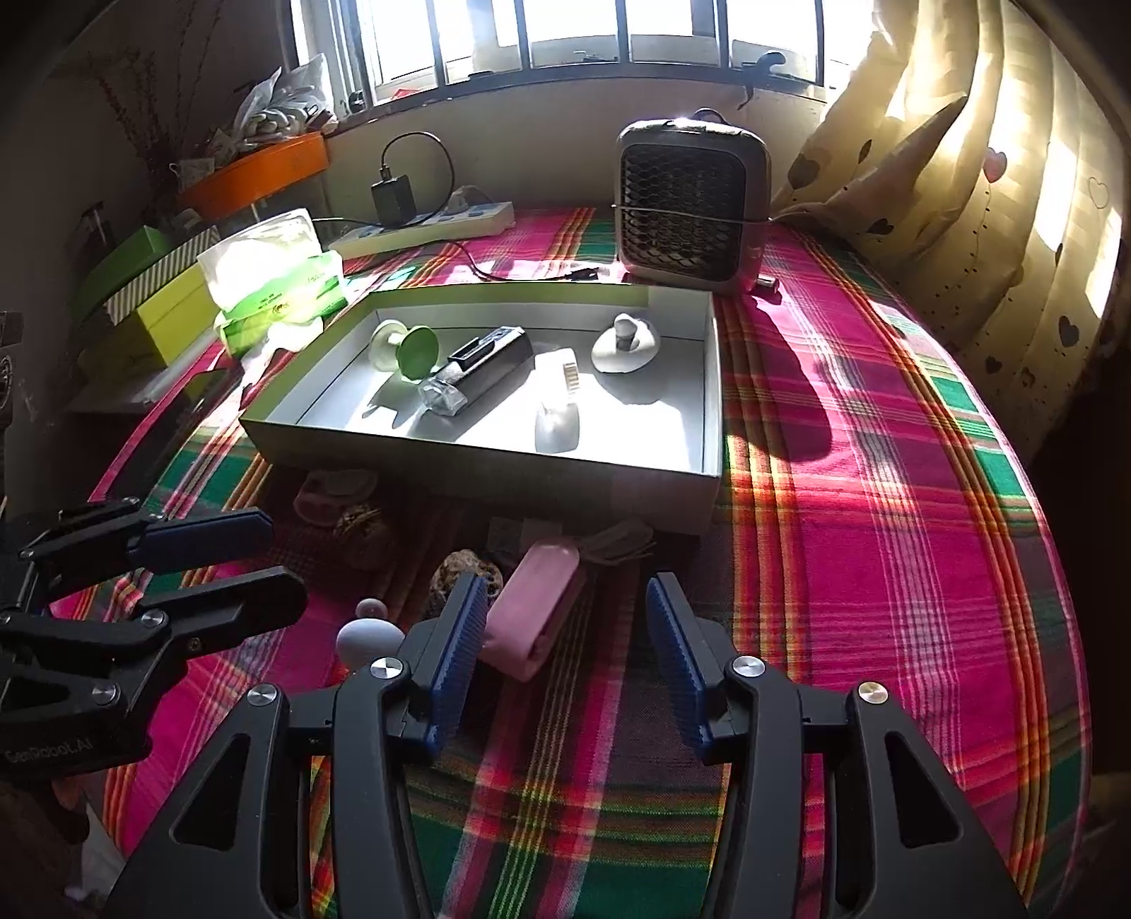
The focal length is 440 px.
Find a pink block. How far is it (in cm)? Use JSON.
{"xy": [538, 609], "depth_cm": 12.8}
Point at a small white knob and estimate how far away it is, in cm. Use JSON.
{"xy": [365, 637], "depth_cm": 12.4}
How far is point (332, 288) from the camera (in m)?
0.337
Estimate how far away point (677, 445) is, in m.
0.195
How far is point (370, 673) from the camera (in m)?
0.073
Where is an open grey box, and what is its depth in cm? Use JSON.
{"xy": [495, 481], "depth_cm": 16.6}
